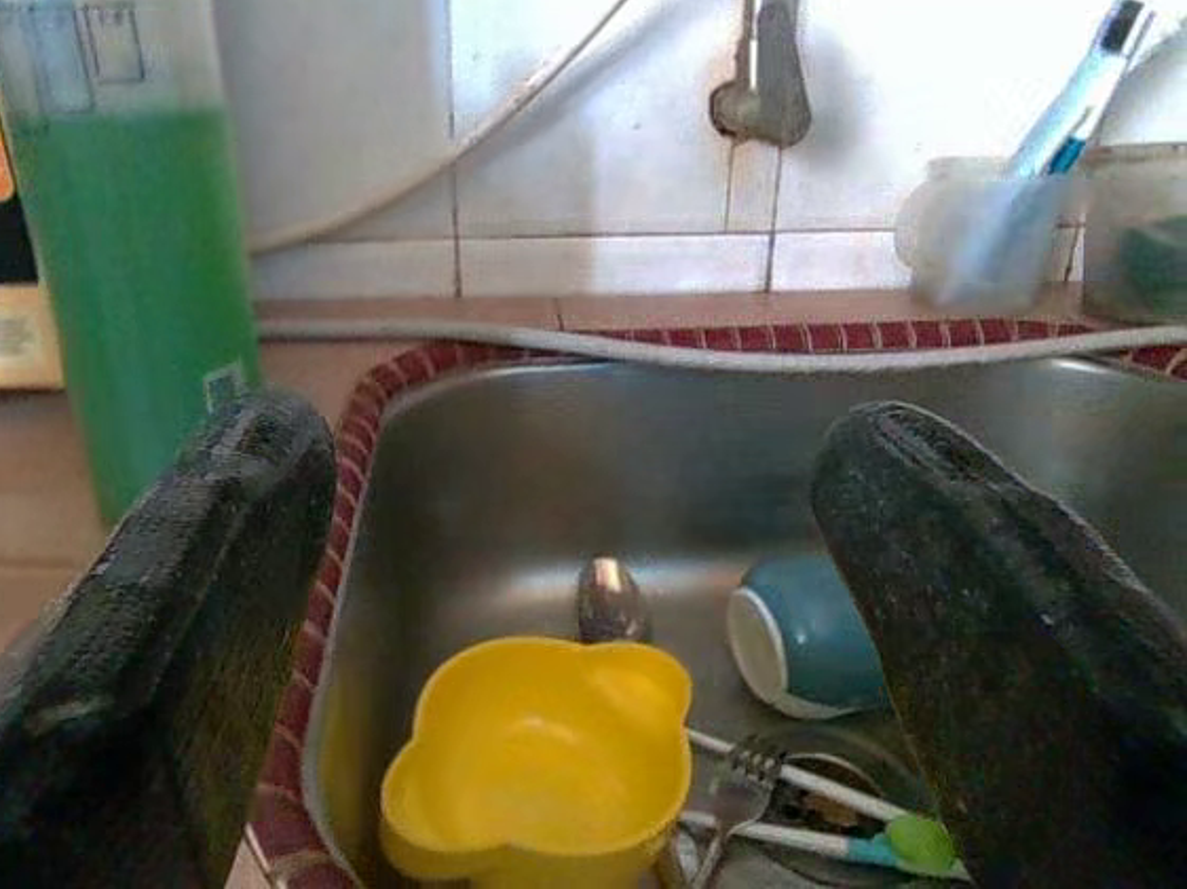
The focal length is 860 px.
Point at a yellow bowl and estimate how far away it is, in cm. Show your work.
Pixel: (541, 761)
Edge pixels: (391, 762), (691, 762)
Span in pixels = 691 - 391 = 300 px
Actual span: about 11.0 cm
Depth = focal length * actual span / span in pixels = 860 * 11.0 / 300 = 31.5 cm
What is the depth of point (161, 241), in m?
0.234
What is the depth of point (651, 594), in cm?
46.6
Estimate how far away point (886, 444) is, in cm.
9.0
